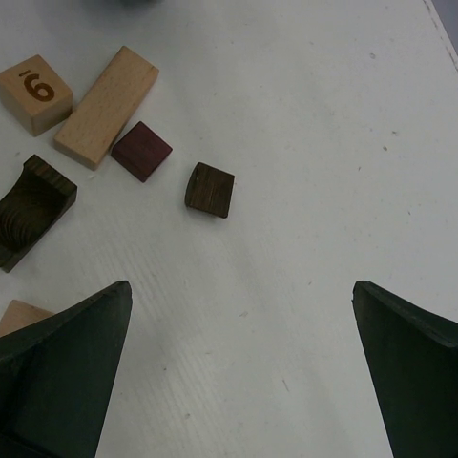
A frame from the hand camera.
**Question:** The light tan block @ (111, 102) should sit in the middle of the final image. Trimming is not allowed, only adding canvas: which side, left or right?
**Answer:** left

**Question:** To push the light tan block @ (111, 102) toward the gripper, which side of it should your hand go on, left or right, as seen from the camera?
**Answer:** left

